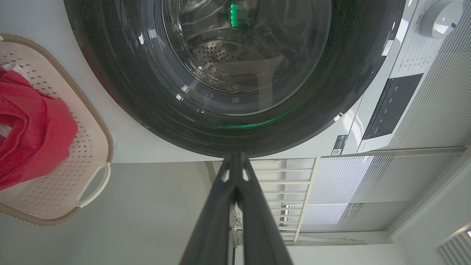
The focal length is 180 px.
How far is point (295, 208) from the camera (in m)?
1.910
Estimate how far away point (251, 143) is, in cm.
39.6
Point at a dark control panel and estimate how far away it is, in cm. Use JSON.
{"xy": [392, 106], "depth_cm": 37.8}
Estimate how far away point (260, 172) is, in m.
1.697
